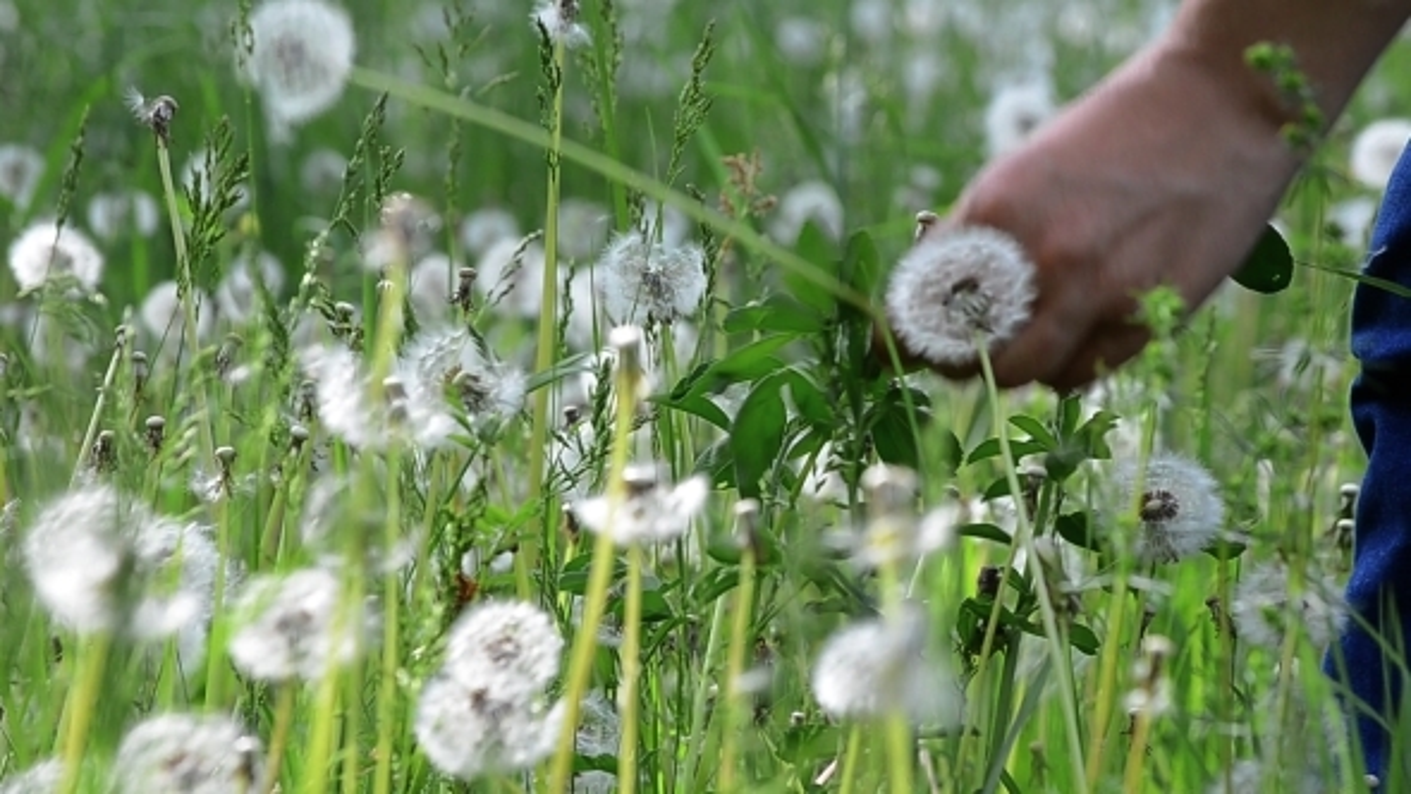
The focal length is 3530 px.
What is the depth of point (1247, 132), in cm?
100.4
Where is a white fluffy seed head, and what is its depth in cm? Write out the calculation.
Position in the image: (960, 295)
Endpoints: (895, 331), (1024, 254)
Apparent size = √((1024 - 895)² + (331 - 254)²) = 150 px
Real size ≈ 4.2 cm
Depth = focal length · real size / apparent size = 3530 · 4.2 / 150 = 98.8 cm
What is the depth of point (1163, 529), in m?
1.099
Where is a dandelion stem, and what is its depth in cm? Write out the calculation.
Position in the image: (544, 328)
Endpoints: (524, 596), (558, 41)
Apparent size = √((558 - 524)² + (596 - 41)²) = 556 px
Real size ≈ 20.1 cm
Depth = focal length · real size / apparent size = 3530 · 20.1 / 556 = 127.6 cm
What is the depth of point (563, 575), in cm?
110.6
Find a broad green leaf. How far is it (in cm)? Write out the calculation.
Position in the image: (759, 436)
Endpoints: (744, 496), (771, 376)
Apparent size = √((771 - 744)² + (496 - 376)²) = 123 px
Real size ≈ 3.7 cm
Depth = focal length · real size / apparent size = 3530 · 3.7 / 123 = 106.2 cm
